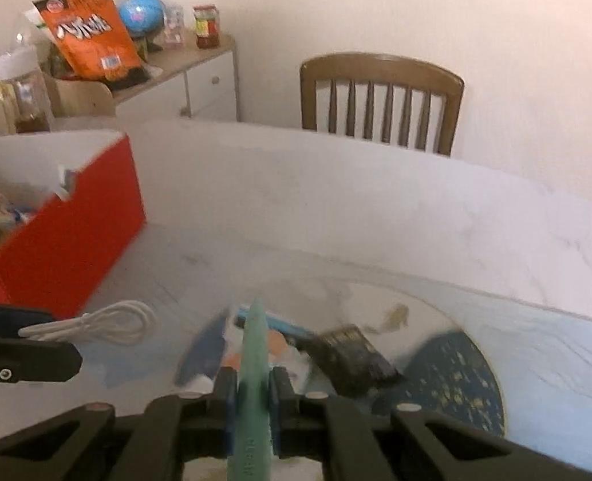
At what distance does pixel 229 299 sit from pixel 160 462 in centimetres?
29.1

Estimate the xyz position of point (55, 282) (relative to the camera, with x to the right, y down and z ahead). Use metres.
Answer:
(-0.185, 0.029, 0.293)

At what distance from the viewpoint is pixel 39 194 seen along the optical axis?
43.7cm

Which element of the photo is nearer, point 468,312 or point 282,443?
point 282,443

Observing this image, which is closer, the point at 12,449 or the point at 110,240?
the point at 12,449

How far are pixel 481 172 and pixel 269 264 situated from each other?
0.35 metres

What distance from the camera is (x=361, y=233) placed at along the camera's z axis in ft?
1.43

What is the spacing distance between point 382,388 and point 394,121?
1.00 meters

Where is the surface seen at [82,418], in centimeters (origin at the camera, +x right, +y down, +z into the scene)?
(-4.3, 3.6, 7.4)

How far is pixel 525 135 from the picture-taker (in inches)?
41.24

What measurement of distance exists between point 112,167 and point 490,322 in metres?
0.36

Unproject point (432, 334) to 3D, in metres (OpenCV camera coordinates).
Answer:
(0.109, 0.072, 0.322)

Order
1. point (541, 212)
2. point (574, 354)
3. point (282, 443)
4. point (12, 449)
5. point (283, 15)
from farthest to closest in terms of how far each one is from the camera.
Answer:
point (283, 15) > point (541, 212) > point (574, 354) > point (282, 443) > point (12, 449)

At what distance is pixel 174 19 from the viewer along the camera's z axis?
1.14m

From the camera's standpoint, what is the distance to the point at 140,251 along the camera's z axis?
403 millimetres

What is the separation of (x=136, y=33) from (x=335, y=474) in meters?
1.30

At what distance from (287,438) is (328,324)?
0.798 feet

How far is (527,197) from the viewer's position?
20.05 inches

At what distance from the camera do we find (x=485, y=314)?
0.34 meters

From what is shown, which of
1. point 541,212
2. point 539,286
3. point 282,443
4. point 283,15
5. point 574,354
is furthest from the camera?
point 283,15

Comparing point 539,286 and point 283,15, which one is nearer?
point 539,286

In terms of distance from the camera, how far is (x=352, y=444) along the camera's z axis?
0.07 metres

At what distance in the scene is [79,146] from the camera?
0.40 m
